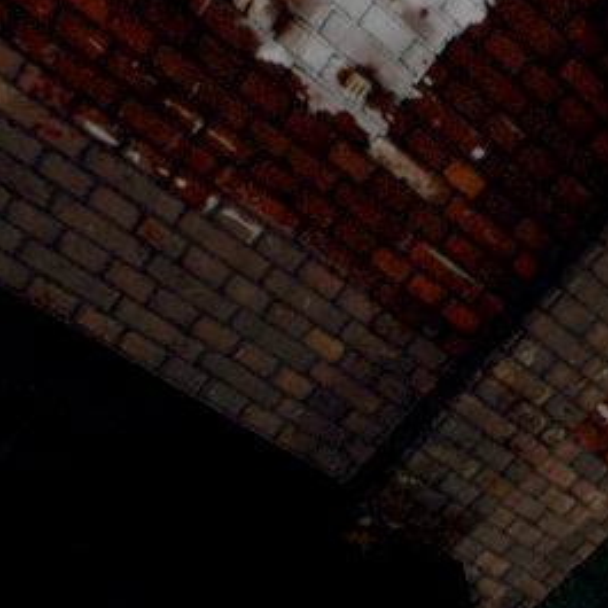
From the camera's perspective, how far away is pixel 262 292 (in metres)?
2.47

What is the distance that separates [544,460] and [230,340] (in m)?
1.21

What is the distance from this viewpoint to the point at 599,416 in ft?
8.24

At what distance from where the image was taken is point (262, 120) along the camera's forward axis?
2.25 meters

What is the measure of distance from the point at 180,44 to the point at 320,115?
0.43m

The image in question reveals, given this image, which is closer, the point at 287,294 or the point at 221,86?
the point at 221,86

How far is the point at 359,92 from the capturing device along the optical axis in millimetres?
2207

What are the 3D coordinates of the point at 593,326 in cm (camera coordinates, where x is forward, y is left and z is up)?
(227, -95, -8)

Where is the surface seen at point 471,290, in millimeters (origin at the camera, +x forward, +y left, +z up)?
(2443, -578, 45)

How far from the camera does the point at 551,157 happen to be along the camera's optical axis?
225 centimetres

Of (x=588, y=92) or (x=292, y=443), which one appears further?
(x=292, y=443)

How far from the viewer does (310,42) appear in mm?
2160

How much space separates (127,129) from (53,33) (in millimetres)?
301

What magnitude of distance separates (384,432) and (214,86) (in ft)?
4.29

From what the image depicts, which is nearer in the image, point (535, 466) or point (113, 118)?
point (113, 118)

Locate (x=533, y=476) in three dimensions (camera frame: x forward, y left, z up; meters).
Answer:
(2.62, -0.86, -0.65)

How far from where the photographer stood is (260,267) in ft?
8.00

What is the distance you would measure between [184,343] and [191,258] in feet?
0.99

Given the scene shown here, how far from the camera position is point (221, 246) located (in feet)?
7.92

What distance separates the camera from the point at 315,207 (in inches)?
92.6

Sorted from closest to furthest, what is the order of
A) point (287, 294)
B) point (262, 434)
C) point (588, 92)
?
point (588, 92), point (287, 294), point (262, 434)

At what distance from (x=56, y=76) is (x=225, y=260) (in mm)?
690

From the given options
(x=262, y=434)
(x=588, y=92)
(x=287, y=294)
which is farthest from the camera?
(x=262, y=434)
